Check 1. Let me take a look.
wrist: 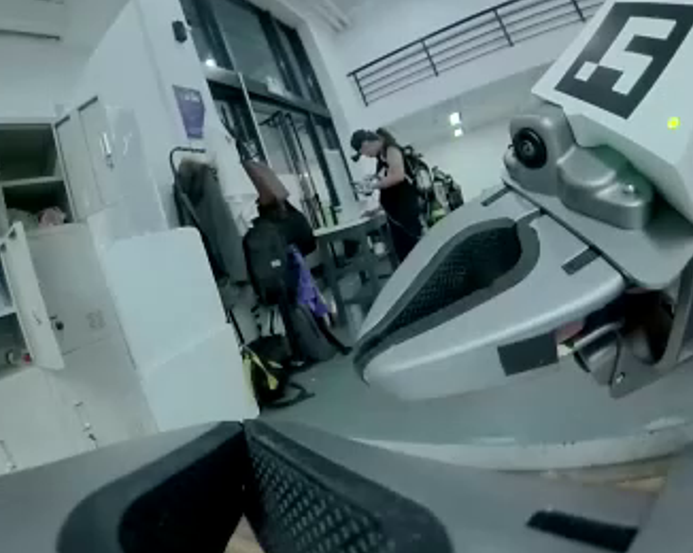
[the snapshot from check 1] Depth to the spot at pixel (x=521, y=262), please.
13.2 centimeters

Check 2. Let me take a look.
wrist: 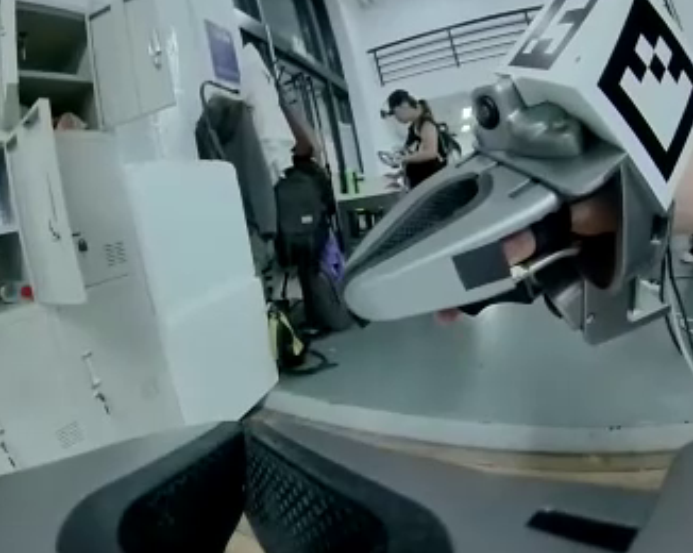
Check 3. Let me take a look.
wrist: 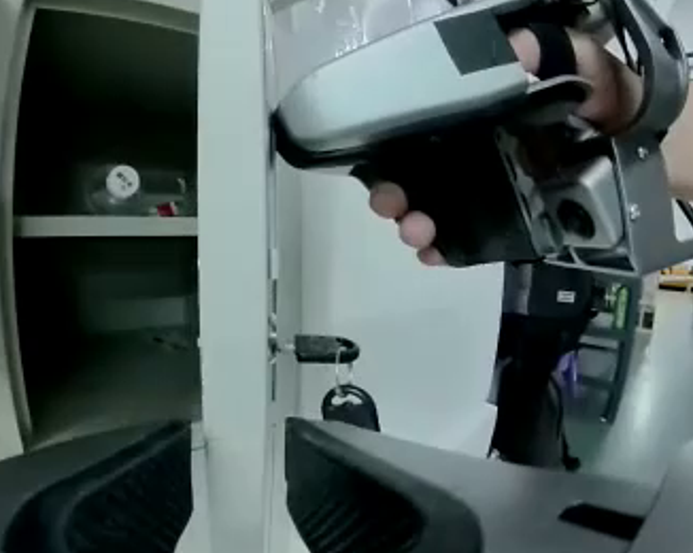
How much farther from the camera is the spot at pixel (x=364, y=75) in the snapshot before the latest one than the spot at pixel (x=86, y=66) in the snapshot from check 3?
519.1 centimeters

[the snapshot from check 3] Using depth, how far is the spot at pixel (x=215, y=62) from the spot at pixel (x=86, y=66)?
38.6 centimeters

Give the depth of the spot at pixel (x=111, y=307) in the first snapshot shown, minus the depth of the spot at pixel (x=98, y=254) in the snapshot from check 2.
27.2 centimeters

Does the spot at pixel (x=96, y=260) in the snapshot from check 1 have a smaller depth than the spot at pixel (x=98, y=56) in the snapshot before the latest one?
No

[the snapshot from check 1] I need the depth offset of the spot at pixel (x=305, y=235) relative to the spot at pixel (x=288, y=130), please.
-196.4 centimeters

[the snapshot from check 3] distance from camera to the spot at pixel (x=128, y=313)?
55.8 centimeters

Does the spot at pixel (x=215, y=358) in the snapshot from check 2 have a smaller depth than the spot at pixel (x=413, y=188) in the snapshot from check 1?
Yes

